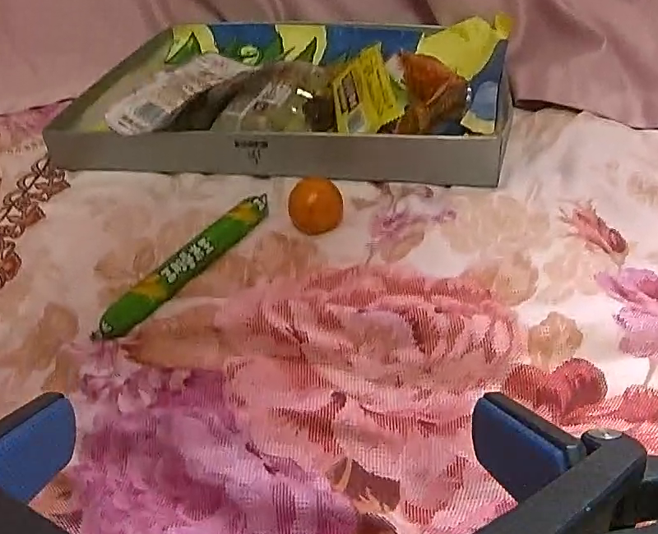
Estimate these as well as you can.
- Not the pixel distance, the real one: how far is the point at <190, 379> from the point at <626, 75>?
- It's about 43.4 centimeters.
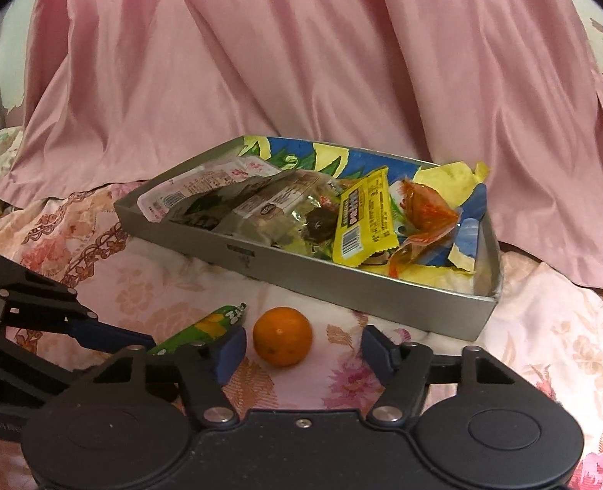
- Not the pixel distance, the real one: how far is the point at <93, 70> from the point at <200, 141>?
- It's about 29.5 centimeters.
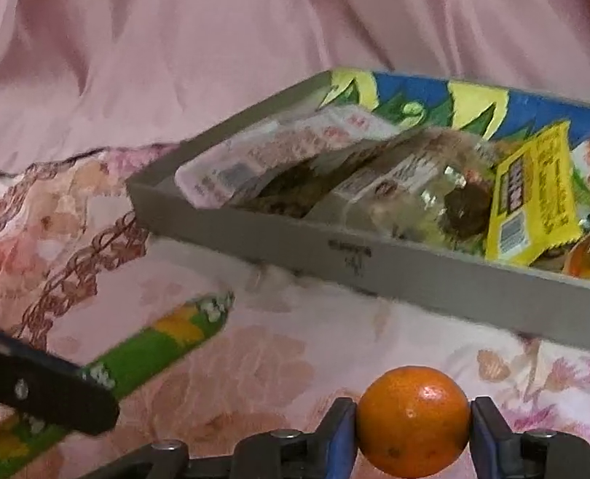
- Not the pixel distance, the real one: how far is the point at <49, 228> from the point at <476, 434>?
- It's about 36.0 centimeters.
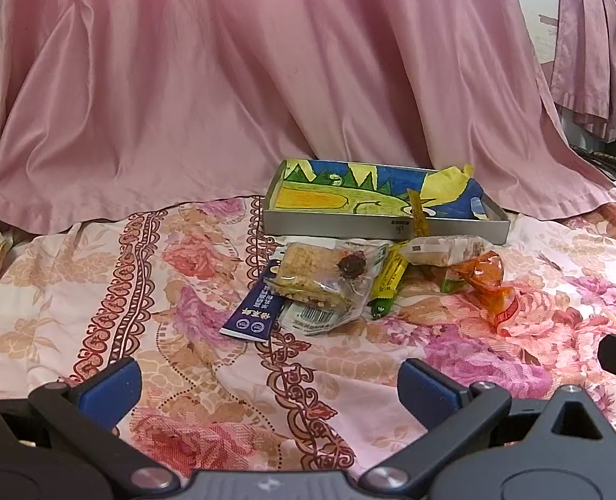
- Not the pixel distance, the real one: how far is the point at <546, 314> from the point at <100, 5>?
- It's about 79.3 centimeters.
